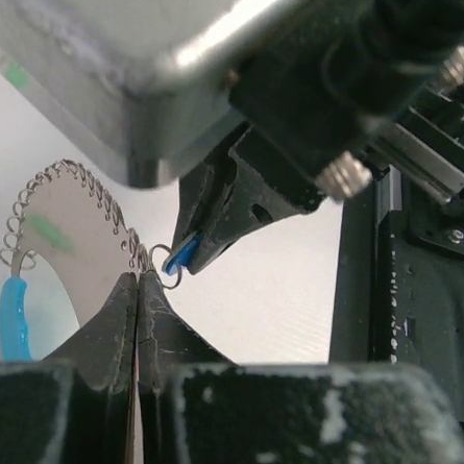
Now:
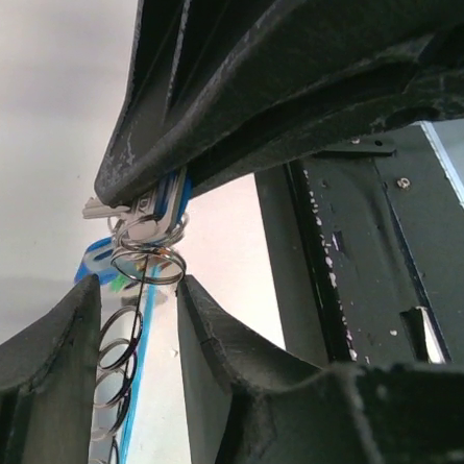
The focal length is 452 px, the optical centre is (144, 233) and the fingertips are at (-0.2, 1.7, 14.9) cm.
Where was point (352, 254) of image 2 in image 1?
[421, 346]
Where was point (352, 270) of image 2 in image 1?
[417, 360]
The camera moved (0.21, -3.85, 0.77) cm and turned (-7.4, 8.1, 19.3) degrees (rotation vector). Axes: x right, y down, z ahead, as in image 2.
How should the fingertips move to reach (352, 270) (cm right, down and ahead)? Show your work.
Match in image 1: (417, 360)
Lens distortion: small
Without the rotation = (417, 360) rotated by (7.4, -8.1, -19.3) degrees = (348, 215)
Parallax in y = 215 - 270 = -55 px
Pixels from centre = 215 - 233 = -18 px
Depth = (focal length * move down - pixels from centre * move ahead) / parallax = (452 * (-3.85) - (-18) * 0.77) / (-55) = (-1740.2 - (-13.86)) / (-55) = -1726.34 / (-55) = 31.4 cm
Right of the camera = (x - centre x) * depth / focal length = (352 - 144) * 31.4 / 452 = 14.4 cm
Down from the camera = (y - centre y) * depth / focal length = (270 - 233) * 31.4 / 452 = 2.6 cm
Offset = (right, down, depth) - fingertips = (14.4, 2.6, 31.4) - (-0.2, 1.7, 14.9) = (14.6, 0.9, 16.5) cm
Is that point where the fingertips would close? no
